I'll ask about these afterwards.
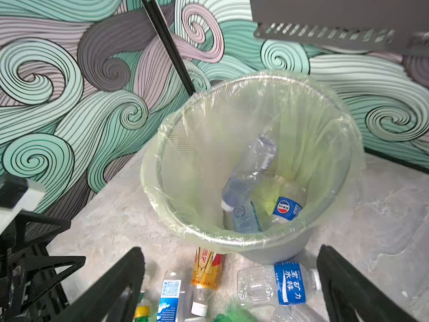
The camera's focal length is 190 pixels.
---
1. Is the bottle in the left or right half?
right
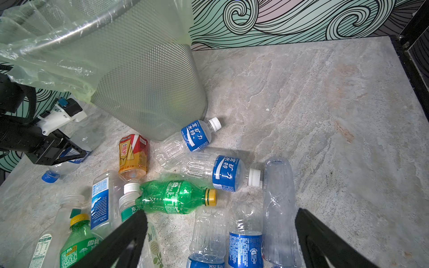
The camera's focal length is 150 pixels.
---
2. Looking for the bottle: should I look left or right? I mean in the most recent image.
left
